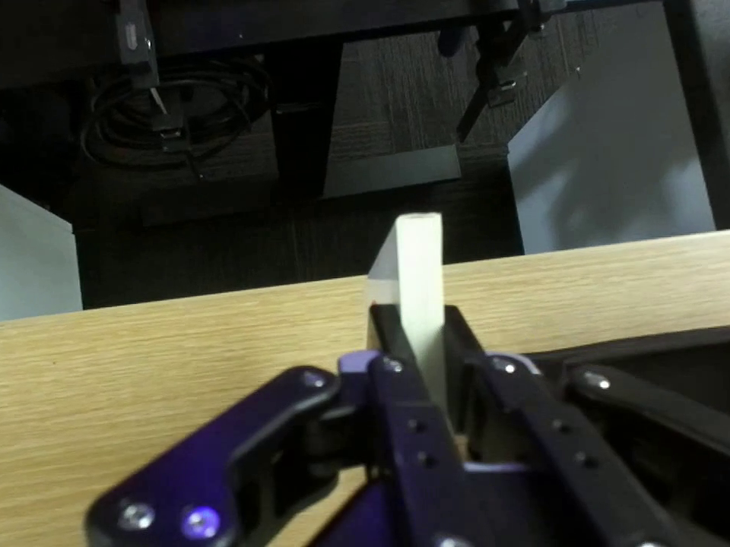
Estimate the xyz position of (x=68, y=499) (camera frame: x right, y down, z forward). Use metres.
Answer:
(-0.152, 0.116, 0.275)

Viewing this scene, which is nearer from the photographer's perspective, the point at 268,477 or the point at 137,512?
the point at 137,512

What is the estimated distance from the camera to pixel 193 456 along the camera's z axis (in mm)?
94

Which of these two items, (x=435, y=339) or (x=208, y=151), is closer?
(x=435, y=339)

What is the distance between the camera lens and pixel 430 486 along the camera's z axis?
82 mm

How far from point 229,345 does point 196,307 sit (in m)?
0.03

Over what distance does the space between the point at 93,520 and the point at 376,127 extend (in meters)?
1.17

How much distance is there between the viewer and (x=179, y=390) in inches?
11.41

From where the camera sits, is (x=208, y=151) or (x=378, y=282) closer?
(x=378, y=282)

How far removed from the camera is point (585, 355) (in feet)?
0.86

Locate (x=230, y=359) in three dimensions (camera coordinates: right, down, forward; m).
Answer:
(-0.073, 0.047, 0.295)

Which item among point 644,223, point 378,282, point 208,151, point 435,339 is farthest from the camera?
point 644,223

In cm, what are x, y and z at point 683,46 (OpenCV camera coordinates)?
(33.6, -24.1, 62.4)

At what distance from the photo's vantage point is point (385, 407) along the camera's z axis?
0.344 ft

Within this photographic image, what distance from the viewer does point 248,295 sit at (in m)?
0.30

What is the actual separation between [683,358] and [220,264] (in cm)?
90.1

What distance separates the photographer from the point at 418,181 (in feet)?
3.62

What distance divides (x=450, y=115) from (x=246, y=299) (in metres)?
1.01

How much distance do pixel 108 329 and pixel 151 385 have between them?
0.126ft

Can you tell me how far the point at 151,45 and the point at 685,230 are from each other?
59.4cm

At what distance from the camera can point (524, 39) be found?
0.40 metres

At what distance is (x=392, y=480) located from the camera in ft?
0.28

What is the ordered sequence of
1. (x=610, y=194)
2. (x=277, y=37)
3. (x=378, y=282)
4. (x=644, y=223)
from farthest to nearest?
1. (x=610, y=194)
2. (x=644, y=223)
3. (x=277, y=37)
4. (x=378, y=282)
